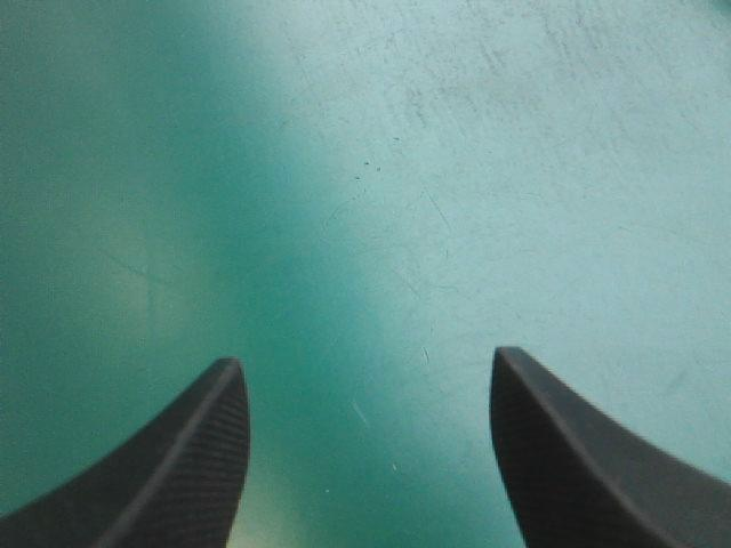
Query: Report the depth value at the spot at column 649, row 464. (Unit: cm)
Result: 7.4 centimetres
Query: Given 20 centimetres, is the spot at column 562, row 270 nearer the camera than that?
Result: no
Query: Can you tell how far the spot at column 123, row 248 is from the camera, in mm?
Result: 429 millimetres
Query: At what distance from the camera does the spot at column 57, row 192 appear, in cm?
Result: 46.0 centimetres
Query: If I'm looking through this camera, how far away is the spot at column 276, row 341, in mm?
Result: 380 millimetres
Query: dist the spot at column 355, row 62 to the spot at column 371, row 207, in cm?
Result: 13.2 centimetres
